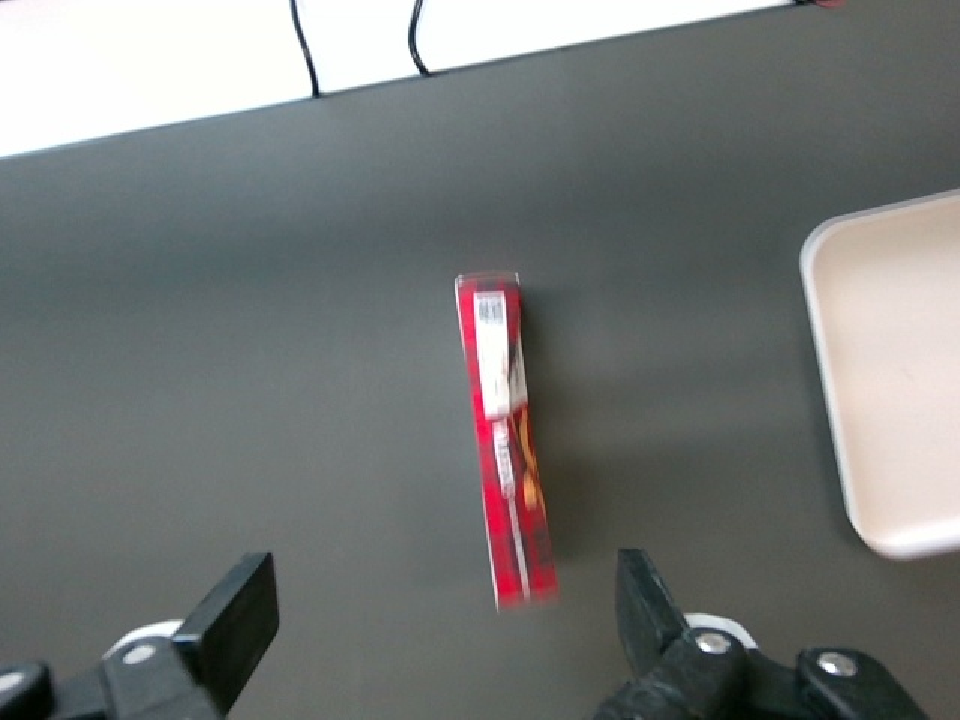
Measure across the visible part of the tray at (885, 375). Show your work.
Real size ≈ 27.2 cm
Edges: (879, 209), (879, 554)
Size in pixels = 554 − 209 = 345 px
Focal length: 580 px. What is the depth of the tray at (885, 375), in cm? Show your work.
Distance = focal length × real size ÷ size in pixels = 580 × 27.2 ÷ 345 = 45.7 cm
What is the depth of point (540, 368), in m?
0.467
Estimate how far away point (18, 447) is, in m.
0.486
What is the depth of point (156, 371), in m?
0.479
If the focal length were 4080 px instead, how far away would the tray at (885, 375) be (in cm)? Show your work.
Distance = focal length × real size ÷ size in pixels = 4080 × 27.2 ÷ 345 = 321.7 cm
